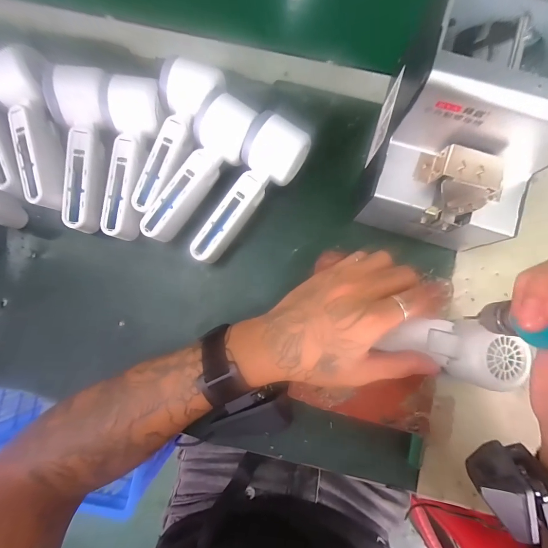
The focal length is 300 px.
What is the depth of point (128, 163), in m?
0.28
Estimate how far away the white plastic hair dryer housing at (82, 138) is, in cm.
30.5
